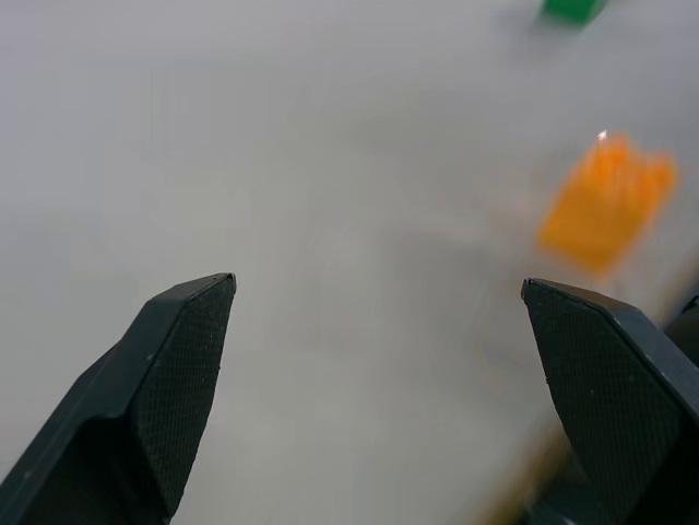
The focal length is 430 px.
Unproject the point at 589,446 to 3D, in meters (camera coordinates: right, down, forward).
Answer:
(0.042, 0.032, 0.074)

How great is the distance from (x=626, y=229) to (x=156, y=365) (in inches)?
6.75

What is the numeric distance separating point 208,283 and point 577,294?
7.4 centimetres

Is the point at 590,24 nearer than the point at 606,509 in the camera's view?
No

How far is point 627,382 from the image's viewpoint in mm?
65

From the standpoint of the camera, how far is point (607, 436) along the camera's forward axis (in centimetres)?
6.9

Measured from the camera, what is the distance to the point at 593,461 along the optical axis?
73 mm

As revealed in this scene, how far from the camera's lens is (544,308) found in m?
0.093

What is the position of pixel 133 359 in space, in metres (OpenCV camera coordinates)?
(-0.032, 0.014, 0.063)

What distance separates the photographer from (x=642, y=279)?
0.529 ft

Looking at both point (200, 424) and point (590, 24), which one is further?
point (590, 24)

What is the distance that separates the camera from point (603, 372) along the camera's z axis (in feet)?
0.232

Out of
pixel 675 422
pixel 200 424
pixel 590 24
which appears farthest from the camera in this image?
pixel 590 24

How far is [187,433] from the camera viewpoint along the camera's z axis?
0.239ft

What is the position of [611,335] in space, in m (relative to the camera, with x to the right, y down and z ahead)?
(0.042, 0.012, 0.069)

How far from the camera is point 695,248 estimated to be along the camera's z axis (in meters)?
0.165

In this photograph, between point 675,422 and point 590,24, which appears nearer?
point 675,422

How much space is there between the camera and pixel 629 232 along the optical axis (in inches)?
6.44

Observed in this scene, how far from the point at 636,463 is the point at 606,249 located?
0.403 feet

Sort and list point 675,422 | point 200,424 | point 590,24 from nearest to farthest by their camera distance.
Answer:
point 675,422, point 200,424, point 590,24

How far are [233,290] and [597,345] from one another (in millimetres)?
78
